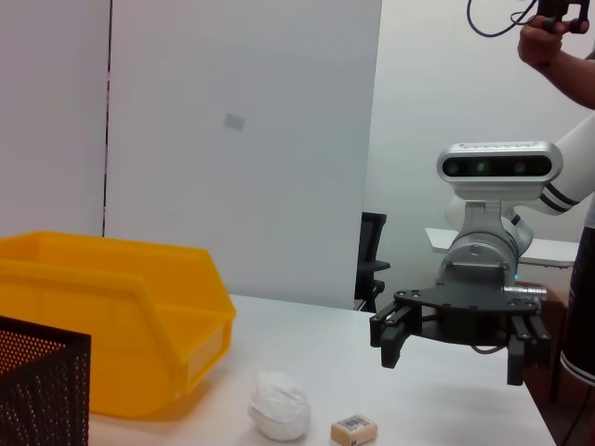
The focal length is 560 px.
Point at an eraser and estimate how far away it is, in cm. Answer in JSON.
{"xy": [353, 428], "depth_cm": 44.7}
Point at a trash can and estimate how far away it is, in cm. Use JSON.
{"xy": [112, 317], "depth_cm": 44.0}
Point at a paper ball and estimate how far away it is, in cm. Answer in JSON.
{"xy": [280, 405], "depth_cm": 45.4}
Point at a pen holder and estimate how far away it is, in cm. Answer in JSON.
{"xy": [42, 385], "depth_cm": 29.2}
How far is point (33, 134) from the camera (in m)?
0.710
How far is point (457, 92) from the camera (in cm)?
269.0
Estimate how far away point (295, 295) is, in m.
0.871
